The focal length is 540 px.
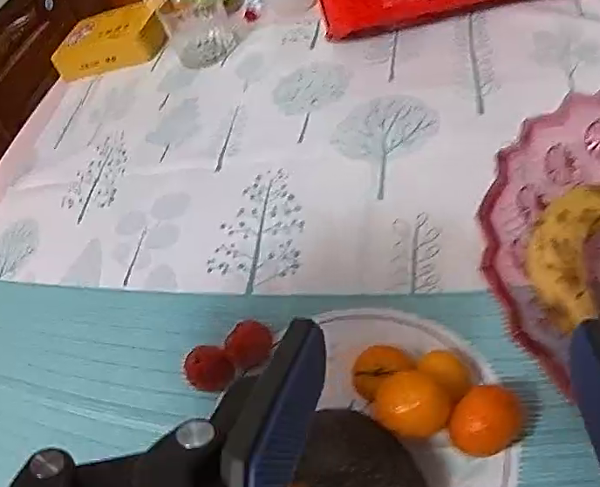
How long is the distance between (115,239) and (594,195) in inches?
16.55

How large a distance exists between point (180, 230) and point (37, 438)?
0.232m

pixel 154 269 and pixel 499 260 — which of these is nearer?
pixel 499 260

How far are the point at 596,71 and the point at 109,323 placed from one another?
508mm

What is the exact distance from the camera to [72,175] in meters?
0.591

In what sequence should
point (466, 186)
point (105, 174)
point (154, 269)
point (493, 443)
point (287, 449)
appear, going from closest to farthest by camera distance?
point (287, 449) < point (493, 443) < point (466, 186) < point (154, 269) < point (105, 174)

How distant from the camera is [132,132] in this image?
0.600m

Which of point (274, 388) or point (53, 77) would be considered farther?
point (53, 77)

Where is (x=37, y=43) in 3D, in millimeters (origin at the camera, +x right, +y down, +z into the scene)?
(-899, -599, 1513)

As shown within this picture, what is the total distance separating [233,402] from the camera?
94mm

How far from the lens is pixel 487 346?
32.7 centimetres

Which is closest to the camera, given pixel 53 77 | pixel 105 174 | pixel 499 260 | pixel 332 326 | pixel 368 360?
pixel 499 260

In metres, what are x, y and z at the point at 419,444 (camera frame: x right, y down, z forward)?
(0.067, 0.125, 0.305)

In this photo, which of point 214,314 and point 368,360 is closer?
point 368,360

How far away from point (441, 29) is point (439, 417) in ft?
1.441

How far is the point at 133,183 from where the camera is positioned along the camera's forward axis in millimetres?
543

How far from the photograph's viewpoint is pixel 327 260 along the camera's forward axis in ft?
1.338

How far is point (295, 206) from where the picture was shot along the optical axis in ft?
1.481

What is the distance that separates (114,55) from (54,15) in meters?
1.146

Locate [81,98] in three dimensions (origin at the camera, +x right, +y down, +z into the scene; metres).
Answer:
(-0.325, -0.194, 0.703)

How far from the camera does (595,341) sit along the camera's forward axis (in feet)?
0.299

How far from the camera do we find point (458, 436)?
26.8cm

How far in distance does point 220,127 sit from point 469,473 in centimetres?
41.2
